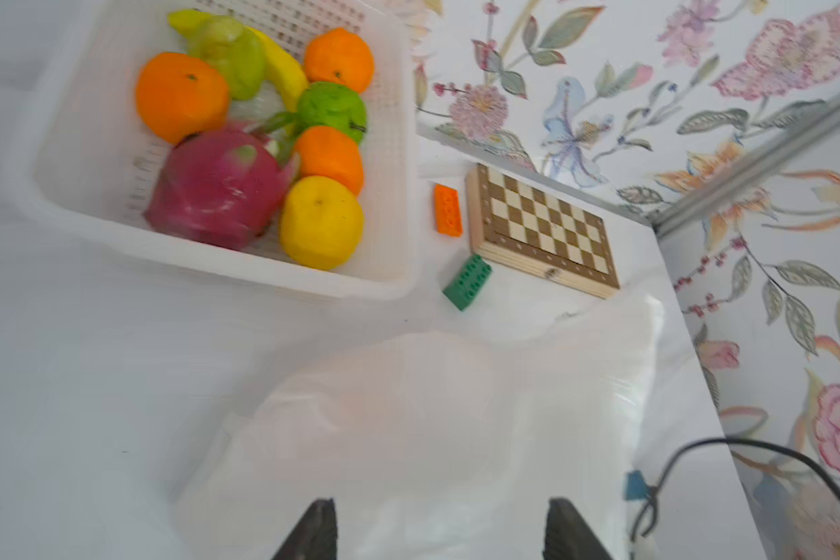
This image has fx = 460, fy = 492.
[request] Which way in the image would the orange at column 184, row 95 need to slide to cover the green brick at column 469, row 281, right or left? Return JSON.
[reply] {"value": "right"}
[request] Suppose a leash fixed at the camera lets a toy go as far as the magenta dragon fruit at column 220, row 188 at most. Could the toy get to the green brick at column 469, row 281? Return JSON.
[reply] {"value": "no"}
[request] If you number the objects in this photo along a horizontal line so that the green brick at column 469, row 281 gets a larger number than the magenta dragon fruit at column 220, row 188, do you start counting from the left or right? Return JSON.
[reply] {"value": "left"}
[request] Would a student be correct in claiming the camera is closer to the magenta dragon fruit at column 220, row 188 than to the green brick at column 469, row 281? Return JSON.
[reply] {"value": "yes"}
[request] Taking the top-left corner as the origin, which would have the minimum y pixel coordinate, the magenta dragon fruit at column 220, row 188 or the orange at column 184, row 95? Return JSON.
[reply] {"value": "the orange"}
